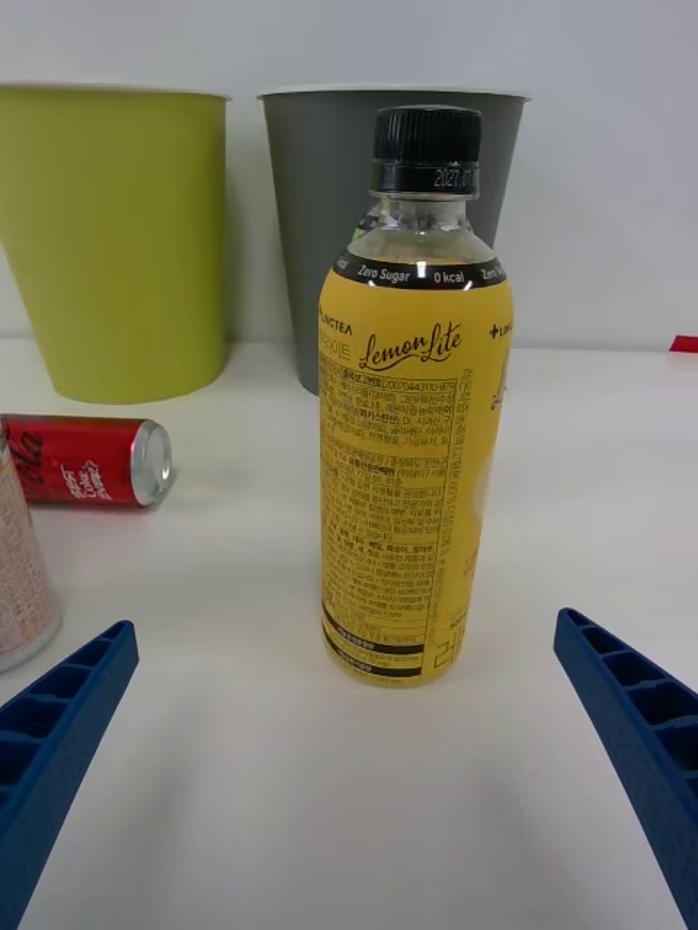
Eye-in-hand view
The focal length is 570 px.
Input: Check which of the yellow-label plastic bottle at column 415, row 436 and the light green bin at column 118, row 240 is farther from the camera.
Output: light green bin
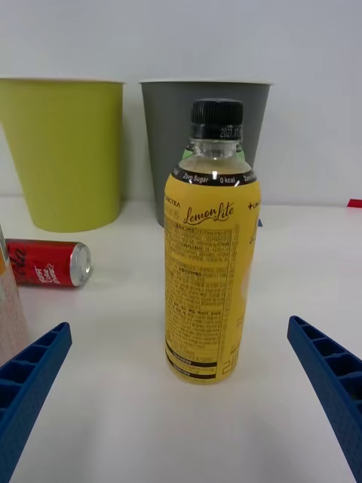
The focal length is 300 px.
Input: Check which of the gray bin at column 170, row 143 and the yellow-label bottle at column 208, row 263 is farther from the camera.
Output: gray bin
